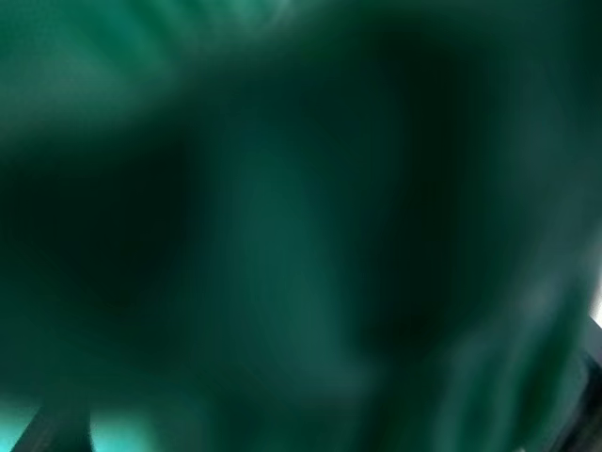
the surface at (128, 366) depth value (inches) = 2.4
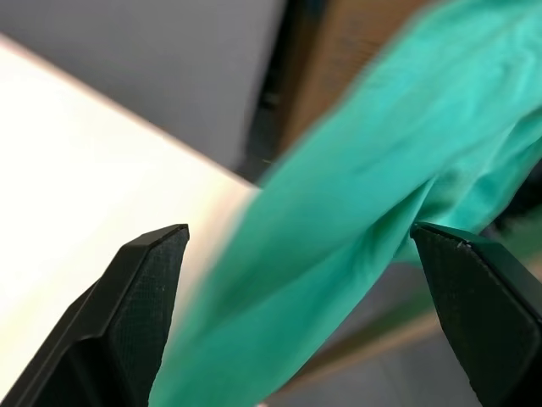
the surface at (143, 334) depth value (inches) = 2.8
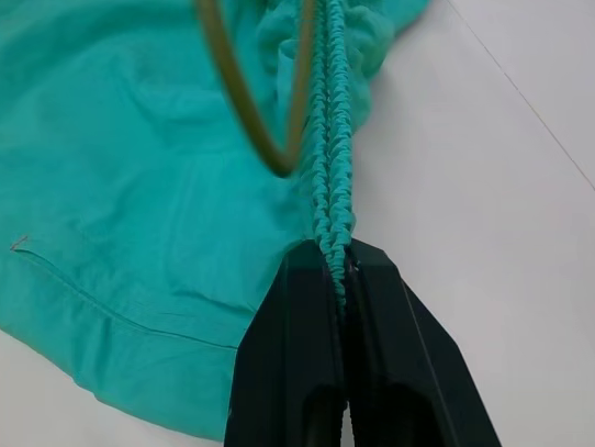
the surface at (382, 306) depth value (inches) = 2.7
